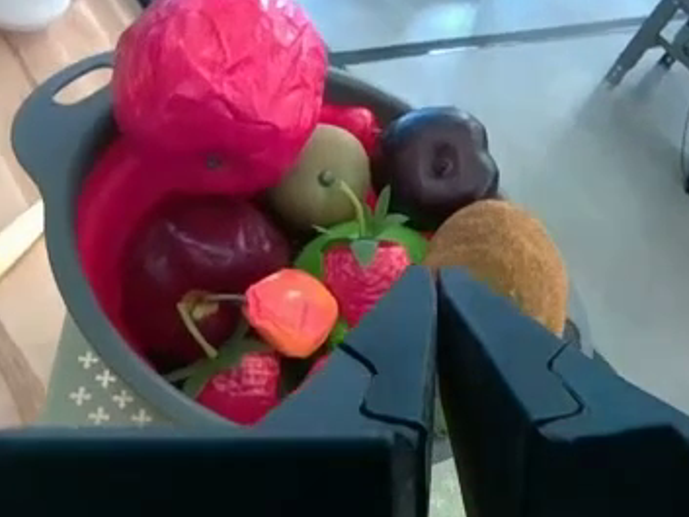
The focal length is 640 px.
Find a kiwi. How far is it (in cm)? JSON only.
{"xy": [492, 240], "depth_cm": 22.2}
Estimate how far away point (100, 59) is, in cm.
26.4
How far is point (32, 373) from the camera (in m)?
0.378
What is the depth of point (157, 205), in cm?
24.6
